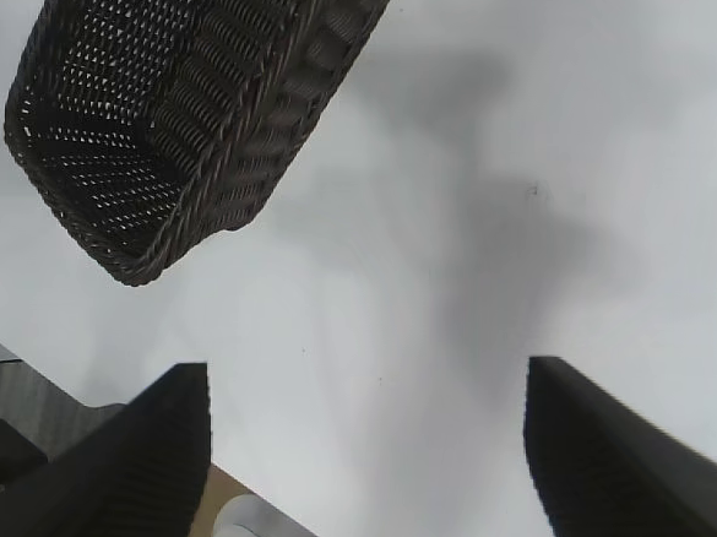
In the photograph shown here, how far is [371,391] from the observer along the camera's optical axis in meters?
0.370

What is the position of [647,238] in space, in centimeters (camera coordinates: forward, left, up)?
(30.9, -14.1, 1.5)

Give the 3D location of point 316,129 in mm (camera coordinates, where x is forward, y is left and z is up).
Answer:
(406, 27, 91)

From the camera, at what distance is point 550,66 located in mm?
339

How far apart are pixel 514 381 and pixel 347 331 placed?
10.3 centimetres

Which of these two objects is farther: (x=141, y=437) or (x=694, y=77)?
(x=694, y=77)

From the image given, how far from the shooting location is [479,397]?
13.41 inches

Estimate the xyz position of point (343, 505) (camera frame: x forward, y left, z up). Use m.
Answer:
(0.372, 0.009, -0.138)

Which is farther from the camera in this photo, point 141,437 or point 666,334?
point 666,334

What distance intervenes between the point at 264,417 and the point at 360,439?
0.070m

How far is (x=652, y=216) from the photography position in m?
0.309

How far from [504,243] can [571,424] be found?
249 mm

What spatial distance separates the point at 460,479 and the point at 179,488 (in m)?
0.263

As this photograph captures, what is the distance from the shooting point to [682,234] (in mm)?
303

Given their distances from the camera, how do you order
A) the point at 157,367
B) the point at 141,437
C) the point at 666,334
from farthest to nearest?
the point at 157,367
the point at 666,334
the point at 141,437

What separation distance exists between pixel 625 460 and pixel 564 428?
0.065 feet

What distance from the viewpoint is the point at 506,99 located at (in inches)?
13.74

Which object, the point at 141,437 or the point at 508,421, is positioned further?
the point at 508,421

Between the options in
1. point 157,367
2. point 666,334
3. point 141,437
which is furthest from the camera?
point 157,367

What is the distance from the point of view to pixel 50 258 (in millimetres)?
513

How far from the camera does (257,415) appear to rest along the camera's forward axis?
15.98 inches

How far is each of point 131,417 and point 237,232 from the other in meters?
0.338

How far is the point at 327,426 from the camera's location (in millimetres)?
382
